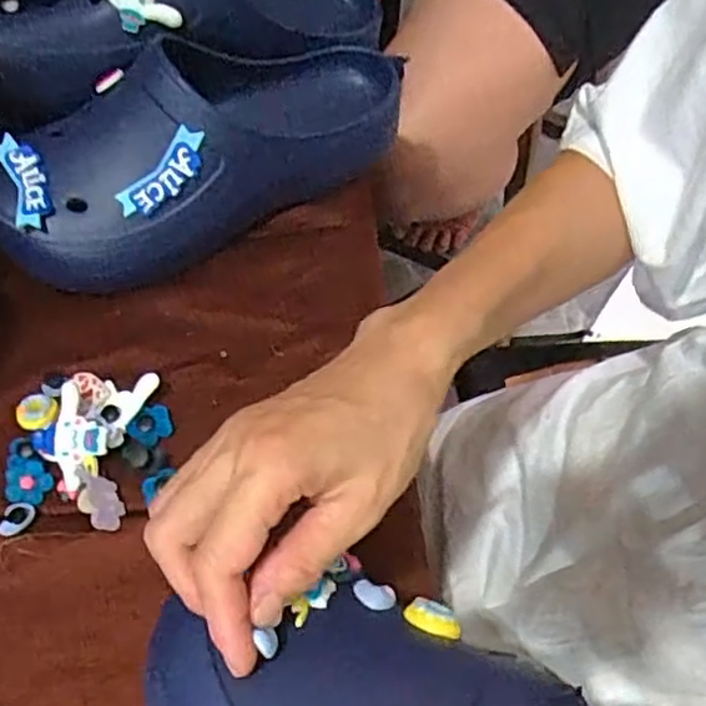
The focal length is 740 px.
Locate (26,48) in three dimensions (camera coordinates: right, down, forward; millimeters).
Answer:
(-197, -181, 461)

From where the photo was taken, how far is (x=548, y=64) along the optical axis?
70.0 cm

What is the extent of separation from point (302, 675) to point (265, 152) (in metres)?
0.315

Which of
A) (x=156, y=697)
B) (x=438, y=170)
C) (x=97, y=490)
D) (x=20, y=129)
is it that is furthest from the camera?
(x=438, y=170)

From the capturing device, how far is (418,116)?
2.084 feet

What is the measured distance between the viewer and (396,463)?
0.280 m

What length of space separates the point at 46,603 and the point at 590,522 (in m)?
0.315

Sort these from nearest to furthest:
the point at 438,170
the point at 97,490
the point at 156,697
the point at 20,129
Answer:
the point at 156,697 → the point at 97,490 → the point at 20,129 → the point at 438,170

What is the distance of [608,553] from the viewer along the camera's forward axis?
42.8cm

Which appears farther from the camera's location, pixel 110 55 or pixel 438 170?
pixel 438 170

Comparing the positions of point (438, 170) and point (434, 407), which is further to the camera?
point (438, 170)

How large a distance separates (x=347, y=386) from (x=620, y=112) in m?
0.215

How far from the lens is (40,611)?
37.3cm

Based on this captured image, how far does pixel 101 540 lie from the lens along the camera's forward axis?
38.8 cm

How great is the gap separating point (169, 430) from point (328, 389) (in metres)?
0.176

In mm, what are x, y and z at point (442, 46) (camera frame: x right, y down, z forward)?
(71, -248, 645)

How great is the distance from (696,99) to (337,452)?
22.9 cm

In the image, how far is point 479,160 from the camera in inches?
27.39

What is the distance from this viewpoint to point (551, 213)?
0.370m

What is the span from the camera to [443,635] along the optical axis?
0.292 metres

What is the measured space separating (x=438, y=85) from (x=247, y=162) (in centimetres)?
23.9

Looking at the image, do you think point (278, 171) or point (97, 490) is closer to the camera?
point (97, 490)

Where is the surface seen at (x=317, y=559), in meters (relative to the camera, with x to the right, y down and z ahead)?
(-0.013, 0.076, 0.264)
